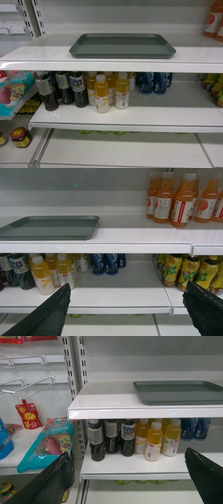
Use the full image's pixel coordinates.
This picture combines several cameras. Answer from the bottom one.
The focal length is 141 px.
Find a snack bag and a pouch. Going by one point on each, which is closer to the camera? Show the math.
Snack bag: pixel (49, 444), depth ≈ 60.9 cm
Pouch: pixel (29, 415), depth ≈ 77.6 cm
Depths: 60.9 < 77.6
Closer: snack bag
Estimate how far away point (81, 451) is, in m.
0.99
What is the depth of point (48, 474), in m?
0.07
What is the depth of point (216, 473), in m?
0.07
